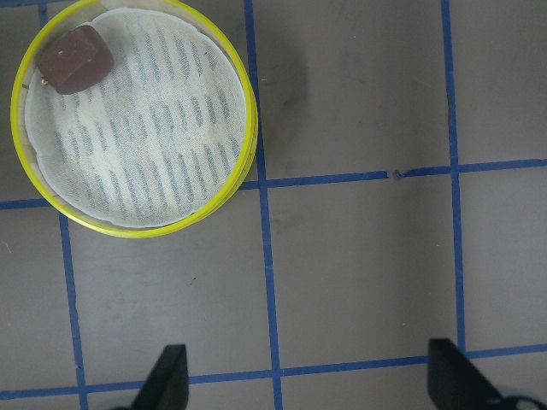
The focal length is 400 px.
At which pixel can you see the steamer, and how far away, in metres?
(133, 115), 0.400 metres

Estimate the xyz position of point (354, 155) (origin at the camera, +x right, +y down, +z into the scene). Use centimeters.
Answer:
(9.2, -5.8, 48.2)

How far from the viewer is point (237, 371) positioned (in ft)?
1.629

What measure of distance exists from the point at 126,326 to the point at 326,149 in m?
0.329

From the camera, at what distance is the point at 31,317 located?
19.08 inches

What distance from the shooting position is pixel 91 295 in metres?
0.485

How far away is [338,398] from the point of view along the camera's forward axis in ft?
1.648

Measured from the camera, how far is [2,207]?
0.475 m

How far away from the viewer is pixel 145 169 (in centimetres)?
40.7

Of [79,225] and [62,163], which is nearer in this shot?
[62,163]

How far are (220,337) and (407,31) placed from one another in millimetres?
438

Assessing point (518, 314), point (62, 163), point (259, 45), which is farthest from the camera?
point (518, 314)

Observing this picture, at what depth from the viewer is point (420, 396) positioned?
0.505 m

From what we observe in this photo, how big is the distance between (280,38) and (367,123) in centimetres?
14.4

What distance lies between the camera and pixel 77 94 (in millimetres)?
394

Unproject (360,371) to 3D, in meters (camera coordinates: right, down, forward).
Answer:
(0.103, 0.216, 0.501)

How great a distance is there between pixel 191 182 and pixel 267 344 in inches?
9.09
